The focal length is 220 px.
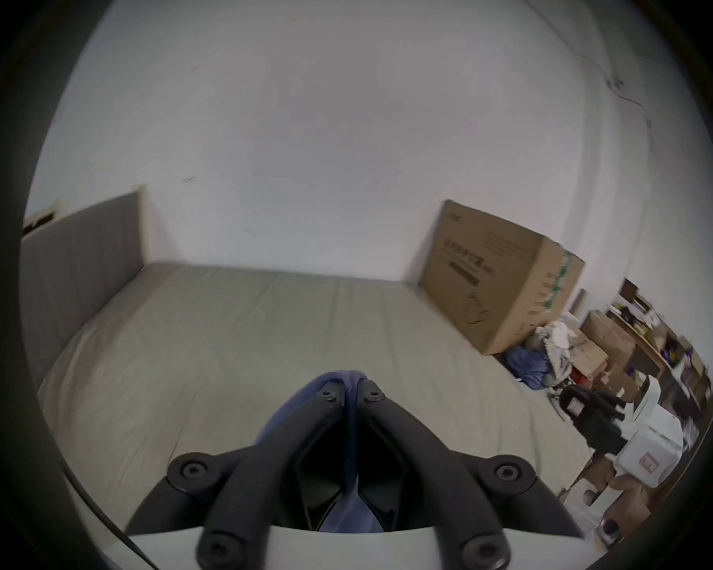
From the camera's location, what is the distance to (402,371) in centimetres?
60.4

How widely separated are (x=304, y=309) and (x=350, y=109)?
0.85m

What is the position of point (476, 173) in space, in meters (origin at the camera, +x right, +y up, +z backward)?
(0.659, 0.611, -1.010)

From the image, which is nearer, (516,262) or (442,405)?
(442,405)

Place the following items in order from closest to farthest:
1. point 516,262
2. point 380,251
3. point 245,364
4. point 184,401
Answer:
point 184,401 → point 245,364 → point 516,262 → point 380,251

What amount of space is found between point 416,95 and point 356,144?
39.8cm

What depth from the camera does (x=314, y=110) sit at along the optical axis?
73.0 centimetres

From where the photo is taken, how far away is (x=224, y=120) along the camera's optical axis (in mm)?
651

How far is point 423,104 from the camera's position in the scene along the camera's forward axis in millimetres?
785

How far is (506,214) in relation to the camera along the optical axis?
118.3cm

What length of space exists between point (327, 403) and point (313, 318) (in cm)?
67.6

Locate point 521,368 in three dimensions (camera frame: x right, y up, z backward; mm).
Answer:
(634, -319, -662)

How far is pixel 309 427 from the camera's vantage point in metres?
0.07

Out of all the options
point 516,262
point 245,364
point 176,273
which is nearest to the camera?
point 245,364

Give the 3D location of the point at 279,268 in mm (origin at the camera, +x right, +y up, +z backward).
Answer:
(-372, 81, -1034)

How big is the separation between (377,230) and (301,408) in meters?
1.04

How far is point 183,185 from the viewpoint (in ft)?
2.39

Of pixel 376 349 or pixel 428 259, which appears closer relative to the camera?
pixel 376 349

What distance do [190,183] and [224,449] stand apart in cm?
100.6

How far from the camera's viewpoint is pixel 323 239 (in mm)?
1022

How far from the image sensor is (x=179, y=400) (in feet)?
1.12

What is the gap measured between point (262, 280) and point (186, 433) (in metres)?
0.69

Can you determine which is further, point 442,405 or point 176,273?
point 176,273
